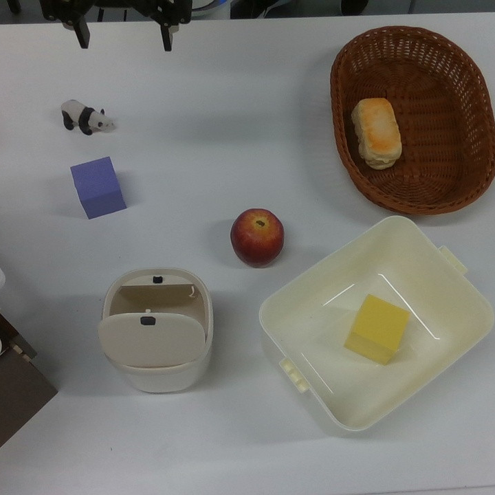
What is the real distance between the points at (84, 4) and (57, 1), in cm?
4.6
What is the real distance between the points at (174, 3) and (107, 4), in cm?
6.8
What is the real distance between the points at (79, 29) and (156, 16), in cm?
8.9
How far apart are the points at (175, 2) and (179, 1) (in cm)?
0.4
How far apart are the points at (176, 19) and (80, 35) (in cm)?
11.1
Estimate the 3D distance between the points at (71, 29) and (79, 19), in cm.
1.6
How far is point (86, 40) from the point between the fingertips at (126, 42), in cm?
4.3
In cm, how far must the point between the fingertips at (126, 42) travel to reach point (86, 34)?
4.4
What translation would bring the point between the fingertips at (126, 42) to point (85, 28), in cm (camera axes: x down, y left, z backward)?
-1.3, 4.3, 0.7
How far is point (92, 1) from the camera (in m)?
0.60
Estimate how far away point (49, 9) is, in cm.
62.4
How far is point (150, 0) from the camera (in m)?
0.62
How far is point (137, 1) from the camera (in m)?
0.60
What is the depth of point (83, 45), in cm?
67.2
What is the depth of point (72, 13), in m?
0.63
